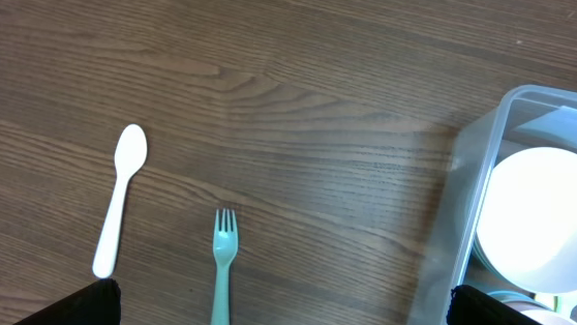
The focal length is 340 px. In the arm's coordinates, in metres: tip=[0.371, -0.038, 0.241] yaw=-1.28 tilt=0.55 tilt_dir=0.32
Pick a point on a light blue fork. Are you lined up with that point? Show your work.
Light blue fork: at (225, 233)
Going straight down, the gripper lands at: (290, 234)
Gap right in the image ≈ -0.065 m
Gap up in the image ≈ 0.001 m
Image right, in the arm's axes = (cos(yaw), sin(yaw)) = (cos(-1.28), sin(-1.28)) = (0.287, -0.958)
Image up, in the arm's axes = (-sin(yaw), cos(yaw)) = (0.958, 0.287)
Move = gap right · image right + gap up · image up = -0.065 · (0.287, -0.958) + 0.001 · (0.958, 0.287) = (-0.018, 0.063) m
New position = tip + move = (0.371, -0.038) + (-0.018, 0.063) = (0.353, 0.025) m
Distance to move = √((-0.018)² + 0.063²) = 0.066 m
Lined up (within 0.02 m)? 0.066 ≥ 0.02, so no
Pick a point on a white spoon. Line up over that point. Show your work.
White spoon: at (131, 147)
Going straight down, the gripper lands at: (290, 234)
Gap right in the image ≈ -0.166 m
Gap up in the image ≈ 0.087 m
Image right, in the arm's axes = (cos(yaw), sin(yaw)) = (cos(-1.28), sin(-1.28)) = (0.287, -0.958)
Image up, in the arm's axes = (-sin(yaw), cos(yaw)) = (0.958, 0.287)
Move = gap right · image right + gap up · image up = -0.166 · (0.287, -0.958) + 0.087 · (0.958, 0.287) = (0.036, 0.184) m
New position = tip + move = (0.371, -0.038) + (0.036, 0.184) = (0.407, 0.146) m
Distance to move = √(0.036² + 0.184²) = 0.187 m
Already lined up (within 0.02 m)? 0.187 ≥ 0.02, so no
